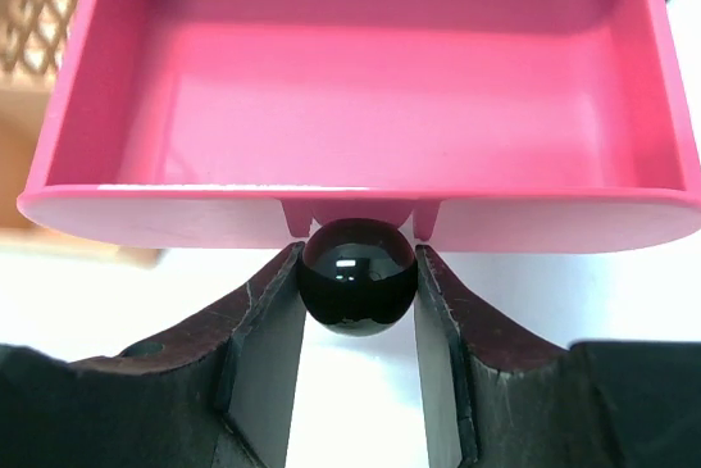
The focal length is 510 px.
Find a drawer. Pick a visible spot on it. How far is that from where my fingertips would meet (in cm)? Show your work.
Where the fingertips would meet: at (358, 257), depth ≈ 14.9 cm
Drawer: at (367, 82), depth ≈ 17.2 cm
Forward = object depth - fingertip depth = 17.2 - 14.9 = 2.3 cm
Right of the fingertips ≈ 0.2 cm
Down from the fingertips ≈ -5.7 cm
Total distance = sqrt(forward^2 + right^2 + down^2) = sqrt(2.3^2 + 0.2^2 + (-5.7)^2) = 6.1 cm
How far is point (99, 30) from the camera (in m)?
0.15
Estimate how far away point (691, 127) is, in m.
0.13
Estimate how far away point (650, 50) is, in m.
0.14
